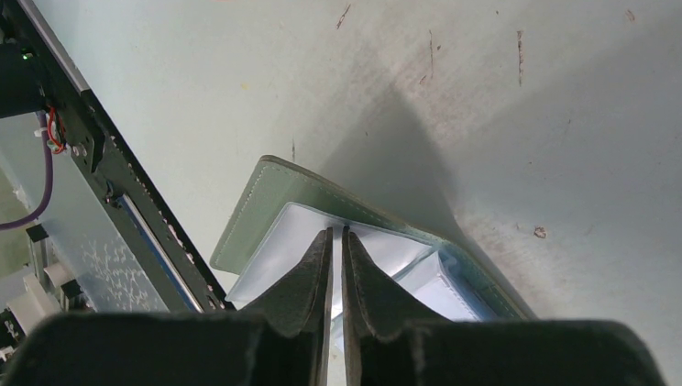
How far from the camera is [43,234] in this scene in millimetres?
710

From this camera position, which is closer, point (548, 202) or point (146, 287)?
point (548, 202)

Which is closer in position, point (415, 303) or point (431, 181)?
point (415, 303)

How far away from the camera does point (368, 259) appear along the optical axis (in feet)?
0.367

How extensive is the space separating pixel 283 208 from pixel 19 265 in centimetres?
223.1

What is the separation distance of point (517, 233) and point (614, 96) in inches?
2.08

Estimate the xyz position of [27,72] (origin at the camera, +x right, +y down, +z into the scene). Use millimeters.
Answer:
(-281, -107, 349)

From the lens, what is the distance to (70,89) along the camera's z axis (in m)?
0.345

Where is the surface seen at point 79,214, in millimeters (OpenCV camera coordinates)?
(-338, 27, 507)

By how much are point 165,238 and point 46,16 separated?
21.6 cm

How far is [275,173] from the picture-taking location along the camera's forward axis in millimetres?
141

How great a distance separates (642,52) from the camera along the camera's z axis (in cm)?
9.8

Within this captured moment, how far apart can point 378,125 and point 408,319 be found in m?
0.100

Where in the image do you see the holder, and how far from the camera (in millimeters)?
(251, 211), 158 millimeters

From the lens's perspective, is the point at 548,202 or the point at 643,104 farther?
the point at 548,202

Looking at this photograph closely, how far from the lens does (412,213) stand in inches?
6.44

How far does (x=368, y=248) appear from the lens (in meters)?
0.155

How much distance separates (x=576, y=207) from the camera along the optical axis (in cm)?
12.2
